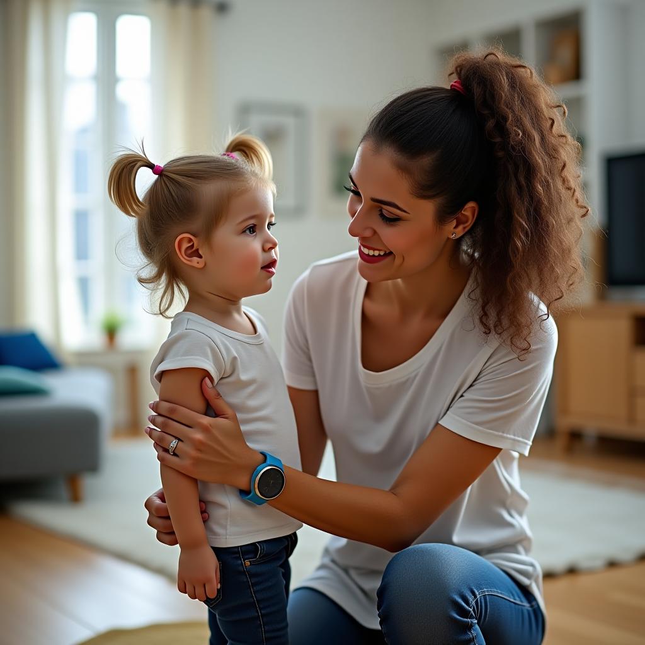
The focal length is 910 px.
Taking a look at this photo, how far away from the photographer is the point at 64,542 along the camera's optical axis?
346cm

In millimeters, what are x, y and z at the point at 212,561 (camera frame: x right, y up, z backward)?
(-173, -376, -1437)

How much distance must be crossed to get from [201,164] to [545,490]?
3100mm

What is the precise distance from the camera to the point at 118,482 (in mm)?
4379

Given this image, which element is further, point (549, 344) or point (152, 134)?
point (152, 134)

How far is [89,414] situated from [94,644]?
5.68ft

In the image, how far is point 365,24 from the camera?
274 inches

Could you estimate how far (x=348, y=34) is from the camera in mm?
6891

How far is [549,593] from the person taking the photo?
2.83 metres

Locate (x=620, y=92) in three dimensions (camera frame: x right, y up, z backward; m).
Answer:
(1.90, 1.46, -5.82)

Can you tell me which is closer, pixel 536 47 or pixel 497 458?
pixel 497 458

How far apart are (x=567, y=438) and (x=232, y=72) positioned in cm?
338

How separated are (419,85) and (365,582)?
99 centimetres

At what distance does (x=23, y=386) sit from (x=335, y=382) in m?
2.61

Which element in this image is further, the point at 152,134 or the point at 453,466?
the point at 152,134

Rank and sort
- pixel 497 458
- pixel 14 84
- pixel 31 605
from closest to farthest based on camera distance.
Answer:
pixel 497 458, pixel 31 605, pixel 14 84

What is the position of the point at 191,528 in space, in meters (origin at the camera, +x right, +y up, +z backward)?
(-0.20, -0.32, -1.42)

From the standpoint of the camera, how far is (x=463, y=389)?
5.50 ft

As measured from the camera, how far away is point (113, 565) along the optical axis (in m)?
3.15

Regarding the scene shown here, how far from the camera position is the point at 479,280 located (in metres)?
1.68

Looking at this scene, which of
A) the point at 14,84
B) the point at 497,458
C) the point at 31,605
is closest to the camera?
the point at 497,458

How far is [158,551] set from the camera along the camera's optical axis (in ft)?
10.6

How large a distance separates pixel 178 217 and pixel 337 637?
863 millimetres
